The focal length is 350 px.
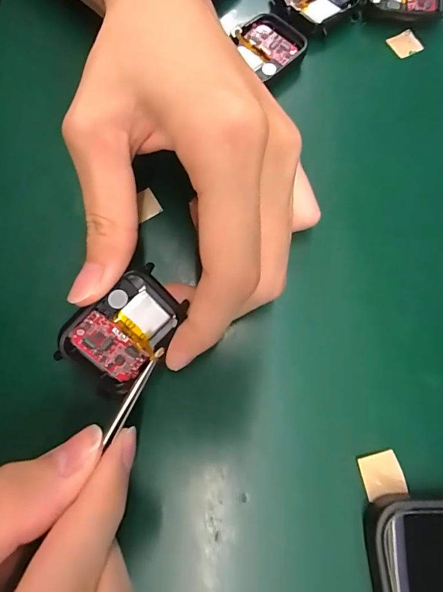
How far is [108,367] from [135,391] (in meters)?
0.01

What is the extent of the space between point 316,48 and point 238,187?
150 millimetres

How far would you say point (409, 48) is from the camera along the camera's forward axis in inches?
7.47

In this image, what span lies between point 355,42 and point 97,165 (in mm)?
179

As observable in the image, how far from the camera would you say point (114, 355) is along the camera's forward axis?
13.9 cm

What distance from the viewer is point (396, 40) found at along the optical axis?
18.9 centimetres

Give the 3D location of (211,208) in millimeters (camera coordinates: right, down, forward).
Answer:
(-4, -29, 106)

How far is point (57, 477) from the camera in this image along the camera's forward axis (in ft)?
0.37

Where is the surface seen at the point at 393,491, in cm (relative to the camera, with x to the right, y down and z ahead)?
(6.2, 6.9, 15.5)

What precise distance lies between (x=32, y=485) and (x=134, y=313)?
6.1 centimetres

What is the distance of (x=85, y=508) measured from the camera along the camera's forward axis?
0.363ft

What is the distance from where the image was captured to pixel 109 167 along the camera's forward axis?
117 millimetres

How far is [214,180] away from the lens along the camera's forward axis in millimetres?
102

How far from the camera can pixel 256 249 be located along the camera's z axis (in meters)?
0.11

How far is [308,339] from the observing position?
9.30 inches

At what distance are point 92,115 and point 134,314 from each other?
0.08 metres

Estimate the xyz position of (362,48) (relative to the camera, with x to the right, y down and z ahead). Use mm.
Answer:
(82, -147, 193)
